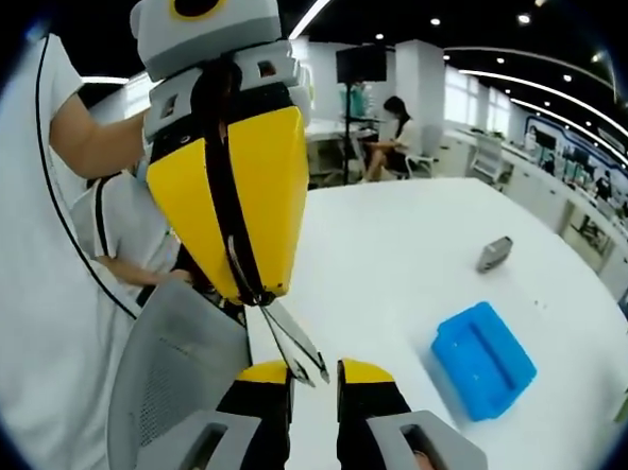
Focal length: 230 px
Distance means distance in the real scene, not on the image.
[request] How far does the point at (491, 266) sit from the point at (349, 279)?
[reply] Roughly 13.7 inches.
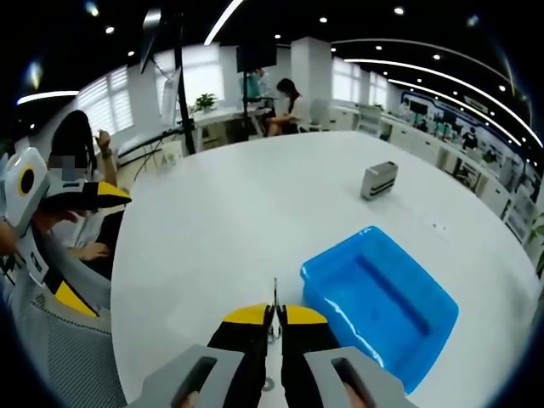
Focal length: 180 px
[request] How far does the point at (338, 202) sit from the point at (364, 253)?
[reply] Roughly 5.6 inches.
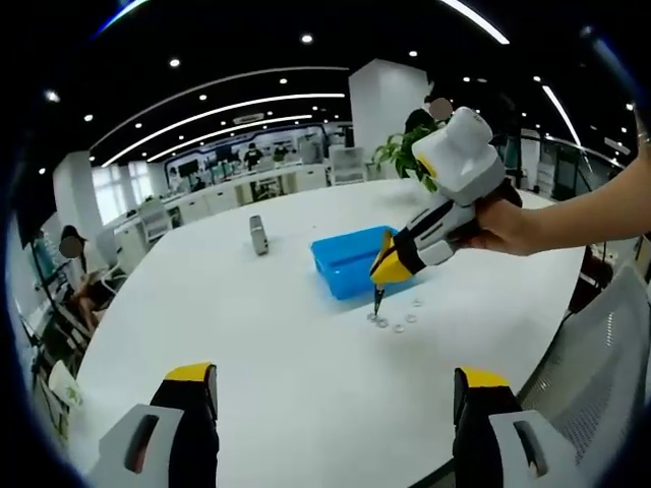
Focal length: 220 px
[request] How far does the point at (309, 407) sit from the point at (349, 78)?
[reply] Roughly 171.8 inches.
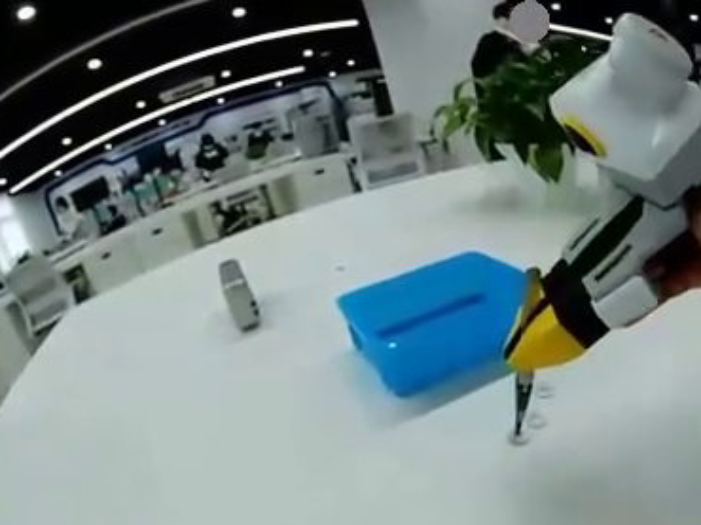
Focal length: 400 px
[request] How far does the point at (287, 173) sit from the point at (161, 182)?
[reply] Roughly 113.5 inches.
